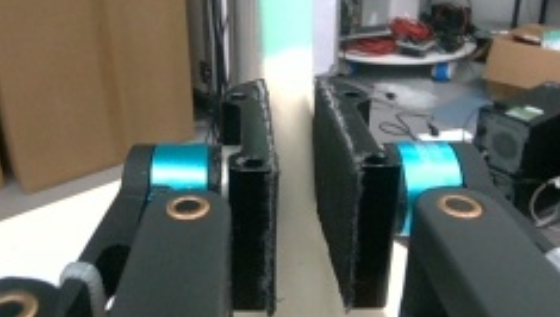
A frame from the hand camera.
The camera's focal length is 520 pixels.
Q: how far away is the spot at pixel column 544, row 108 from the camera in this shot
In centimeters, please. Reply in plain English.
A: The estimated depth of the spot at pixel column 544, row 108 from the camera is 165.5 centimeters.
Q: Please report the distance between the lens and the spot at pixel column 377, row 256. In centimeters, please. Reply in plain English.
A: The depth of the spot at pixel column 377, row 256 is 8.2 centimeters.
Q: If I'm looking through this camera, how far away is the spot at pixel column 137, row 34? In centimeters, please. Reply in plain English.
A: The depth of the spot at pixel column 137, row 34 is 194.2 centimeters.
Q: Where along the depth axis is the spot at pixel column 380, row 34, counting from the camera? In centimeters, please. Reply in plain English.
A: The estimated depth of the spot at pixel column 380, row 34 from the camera is 308.9 centimeters.
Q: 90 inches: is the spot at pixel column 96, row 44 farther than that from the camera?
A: No
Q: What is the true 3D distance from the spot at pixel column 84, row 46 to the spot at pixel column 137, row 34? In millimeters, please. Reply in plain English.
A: The distance from the spot at pixel column 84, row 46 to the spot at pixel column 137, row 34 is 217 millimeters.
